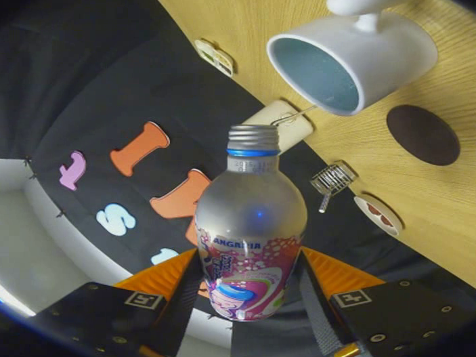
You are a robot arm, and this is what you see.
Q: After rotating this photo by 180 degrees, is the small bottle seen at (252, 215) to the left or right of the white cup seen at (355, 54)?
A: right
Q: Suppose a laser rangefinder on the camera measures both. Which reflection returns sooner, the white cup or the small bottle seen at (252, 215)?
A: the white cup
Q: If the photo is rotated 90 degrees clockwise, which ends up farther right: the small bottle seen at (252, 215) or the white cup?
A: the white cup
Q: Which of the white cup or the small bottle seen at (252, 215) could be slid left, as the camera sees it, without getting any closer to the other?
A: the small bottle
Q: Which of the small bottle seen at (252, 215) or the white cup could a straight wire from the camera reach only using the longer length?
A: the small bottle
